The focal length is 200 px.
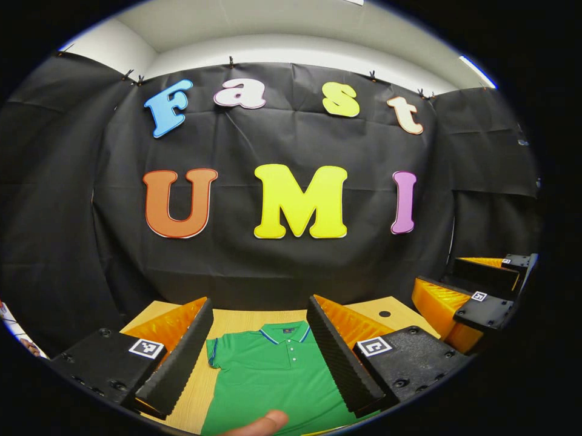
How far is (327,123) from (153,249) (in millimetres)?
857

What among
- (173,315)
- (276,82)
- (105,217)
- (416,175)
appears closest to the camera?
(173,315)

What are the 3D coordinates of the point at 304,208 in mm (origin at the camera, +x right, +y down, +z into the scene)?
(45, -39, 663)

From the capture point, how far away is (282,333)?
51.7 cm

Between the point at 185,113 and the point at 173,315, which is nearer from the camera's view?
the point at 173,315

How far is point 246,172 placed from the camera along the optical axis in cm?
62.7

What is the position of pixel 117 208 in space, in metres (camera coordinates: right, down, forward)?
(-0.645, -0.049, 0.515)

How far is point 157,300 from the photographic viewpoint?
1.958ft

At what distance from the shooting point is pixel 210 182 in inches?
23.89

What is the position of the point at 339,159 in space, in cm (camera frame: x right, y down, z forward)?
(18.8, -24.6, 68.2)

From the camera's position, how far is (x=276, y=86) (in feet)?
2.07

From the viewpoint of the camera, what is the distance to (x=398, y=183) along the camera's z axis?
72.2 cm

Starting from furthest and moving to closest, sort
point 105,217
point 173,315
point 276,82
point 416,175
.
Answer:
point 416,175 → point 276,82 → point 105,217 → point 173,315

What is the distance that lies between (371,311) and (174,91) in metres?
1.34

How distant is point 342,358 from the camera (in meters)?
0.07

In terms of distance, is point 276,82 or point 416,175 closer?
point 276,82

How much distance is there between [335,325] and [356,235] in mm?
650

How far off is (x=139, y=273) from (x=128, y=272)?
0.07 metres

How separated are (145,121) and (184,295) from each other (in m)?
0.84

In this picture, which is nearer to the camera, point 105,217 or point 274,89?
point 105,217

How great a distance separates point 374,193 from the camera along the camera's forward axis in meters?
0.72

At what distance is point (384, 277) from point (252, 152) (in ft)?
2.58

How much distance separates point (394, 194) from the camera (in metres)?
0.72
